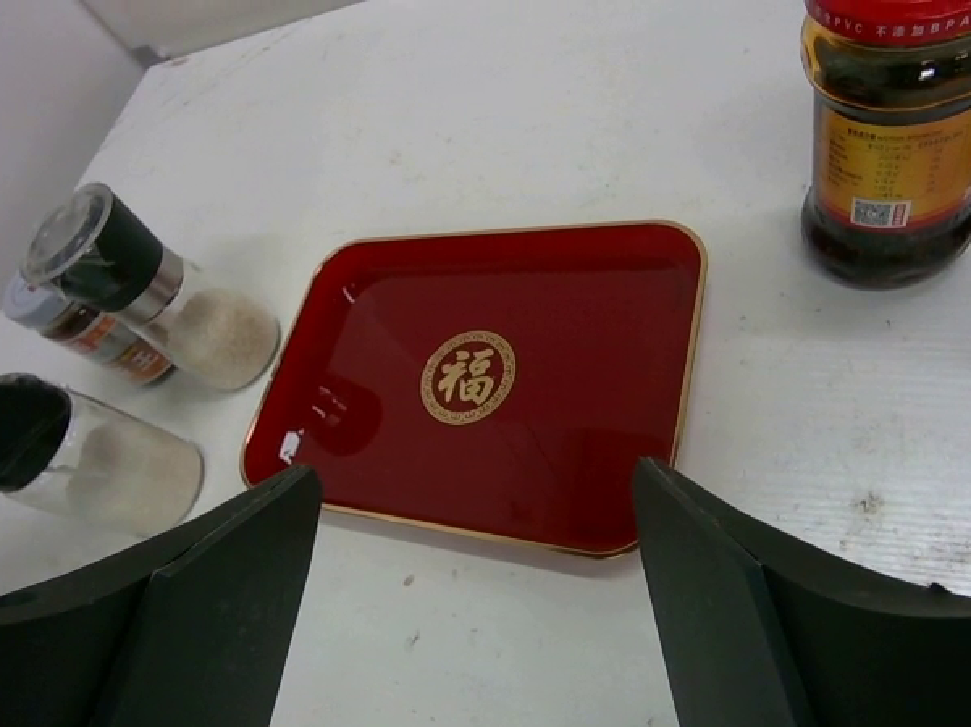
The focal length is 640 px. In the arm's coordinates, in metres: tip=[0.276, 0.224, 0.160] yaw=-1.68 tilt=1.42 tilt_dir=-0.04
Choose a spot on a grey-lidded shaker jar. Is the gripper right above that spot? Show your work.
Grey-lidded shaker jar: at (92, 249)
Going straight down, the gripper lands at: (624, 600)
Offset right in the picture ~ -0.210 m
Offset up in the picture ~ 0.159 m
Picture right, in the arm's axes = (cos(yaw), sin(yaw)) = (cos(-1.68), sin(-1.68)) = (-0.109, -0.994)
Picture up, in the arm's axes = (-sin(yaw), cos(yaw)) = (0.994, -0.109)
Move = offset right * picture right + offset up * picture up = -0.210 * (-0.109, -0.994) + 0.159 * (0.994, -0.109) = (0.181, 0.191) m
Target = tip + move = (0.276, 0.224) + (0.181, 0.191) = (0.457, 0.415) m
Distance to move = sqrt(0.181**2 + 0.191**2) = 0.263 m
Lined up (within 0.02 m)? 0.263 >= 0.02, so no
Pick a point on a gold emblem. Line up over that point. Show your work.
Gold emblem: at (469, 375)
Going straight down, the gripper lands at: (624, 600)
Offset right in the picture ~ -0.068 m
Offset up in the picture ~ 0.122 m
Picture right, in the arm's axes = (cos(yaw), sin(yaw)) = (cos(-1.68), sin(-1.68)) = (-0.109, -0.994)
Picture up, in the arm's axes = (-sin(yaw), cos(yaw)) = (0.994, -0.109)
Move = offset right * picture right + offset up * picture up = -0.068 * (-0.109, -0.994) + 0.122 * (0.994, -0.109) = (0.129, 0.054) m
Target = tip + move = (0.276, 0.224) + (0.129, 0.054) = (0.405, 0.278) m
Distance to move = sqrt(0.129**2 + 0.054**2) = 0.140 m
Lined up already (within 0.02 m)? 0.140 >= 0.02, so no
